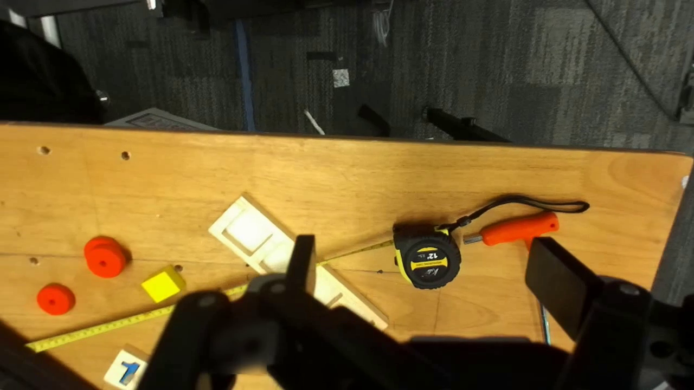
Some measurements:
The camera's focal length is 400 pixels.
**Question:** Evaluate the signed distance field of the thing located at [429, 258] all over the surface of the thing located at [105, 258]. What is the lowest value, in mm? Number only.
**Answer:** 281

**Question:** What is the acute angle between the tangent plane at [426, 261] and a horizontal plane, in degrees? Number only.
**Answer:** 11

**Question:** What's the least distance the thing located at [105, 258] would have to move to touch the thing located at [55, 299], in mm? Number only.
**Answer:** 58

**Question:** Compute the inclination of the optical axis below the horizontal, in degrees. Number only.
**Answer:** 71

